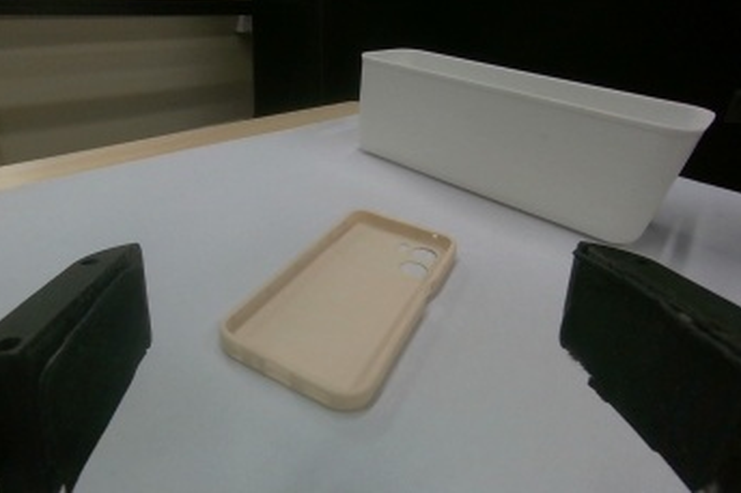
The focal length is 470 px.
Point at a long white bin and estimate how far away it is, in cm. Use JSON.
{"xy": [569, 149], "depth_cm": 34.3}
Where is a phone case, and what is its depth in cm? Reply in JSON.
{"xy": [319, 330], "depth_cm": 24.7}
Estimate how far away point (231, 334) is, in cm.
22.6
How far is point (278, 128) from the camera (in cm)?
59.9
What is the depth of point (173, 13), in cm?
114.3
